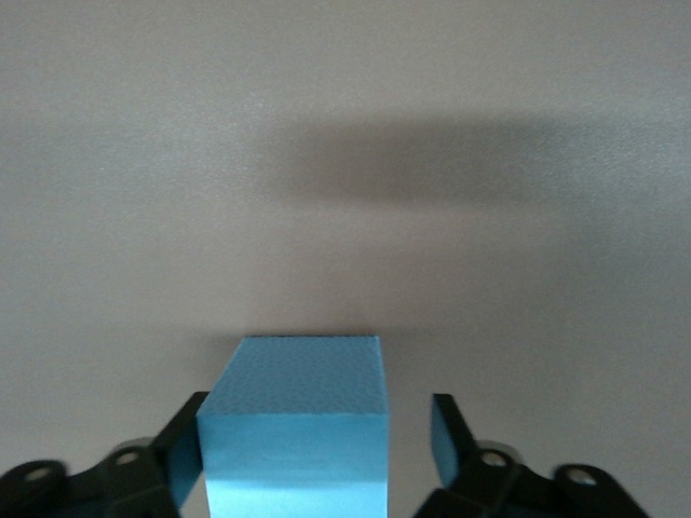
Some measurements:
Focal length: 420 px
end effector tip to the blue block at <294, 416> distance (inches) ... 1.5
